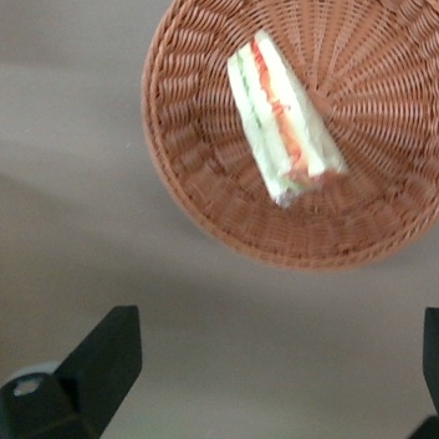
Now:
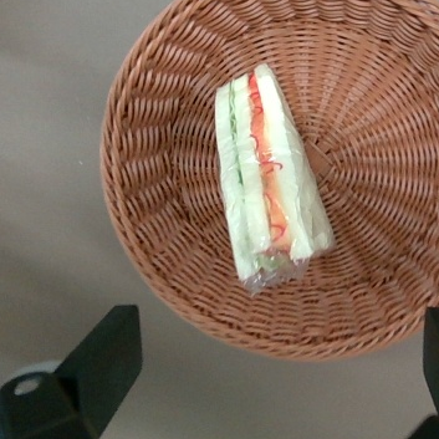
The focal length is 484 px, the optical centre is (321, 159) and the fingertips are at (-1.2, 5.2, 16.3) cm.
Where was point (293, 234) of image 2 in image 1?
[307, 156]
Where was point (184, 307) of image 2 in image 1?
[235, 244]
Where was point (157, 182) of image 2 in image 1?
[193, 147]
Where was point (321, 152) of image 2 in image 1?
[322, 96]
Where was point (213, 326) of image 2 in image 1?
[261, 255]
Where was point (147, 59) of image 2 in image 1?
[166, 44]
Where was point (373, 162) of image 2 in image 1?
[367, 95]
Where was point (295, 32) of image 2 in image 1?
out of view
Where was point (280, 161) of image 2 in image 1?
[288, 103]
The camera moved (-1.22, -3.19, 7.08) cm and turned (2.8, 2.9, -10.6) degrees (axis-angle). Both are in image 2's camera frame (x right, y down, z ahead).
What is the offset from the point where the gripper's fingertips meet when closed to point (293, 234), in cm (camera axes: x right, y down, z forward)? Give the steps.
Match in image 1: (307, 156)
Lens distortion: small
Without the rotation = (307, 156) rotated by (-2.8, -2.9, 10.6) degrees = (281, 175)
Shift in y = 175 - 234 = -59 px
Pixels from centre = 175 - 159 = 16 px
Depth = (focal length · move down - pixels from centre · move ahead) / shift = (484 · (-3.19) - 16 · 7.08) / (-59) = (-1543.96 - 113.28) / (-59) = -1657.24 / (-59) = 28.1 cm
Right of the camera = (x - centre x) · depth / focal length = (293 - 321) · 28.1 / 484 = -1.6 cm
Down from the camera = (y - centre y) · depth / focal length = (234 - 159) · 28.1 / 484 = 4.4 cm
From the fingertips = (right, down, depth) - fingertips = (-1.6, 4.4, 28.1) - (-1.2, 5.2, 16.3) = (-0.4, -0.8, 11.8) cm
Is that point where the fingertips would close? no
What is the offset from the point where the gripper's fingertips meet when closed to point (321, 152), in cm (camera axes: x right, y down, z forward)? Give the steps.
Match in image 1: (322, 96)
Lens distortion: small
Without the rotation = (322, 96) rotated by (-2.8, -2.9, 10.6) degrees = (307, 119)
Shift in y = 119 - 152 = -33 px
Pixels from centre = 119 - 159 = -40 px
Depth = (focal length · move down - pixels from centre · move ahead) / shift = (484 · (-3.19) - (-40) · 7.08) / (-33) = (-1543.96 - (-283.2)) / (-33) = -1260.76 / (-33) = 38.2 cm
Right of the camera = (x - centre x) · depth / focal length = (321 - 321) · 38.2 / 484 = 0.0 cm
Down from the camera = (y - centre y) · depth / focal length = (152 - 159) · 38.2 / 484 = -0.6 cm
From the fingertips = (right, down, depth) - fingertips = (0.0, -0.6, 38.2) - (-1.2, 5.2, 16.3) = (1.2, -5.8, 21.9) cm
Is that point where the fingertips would close? no
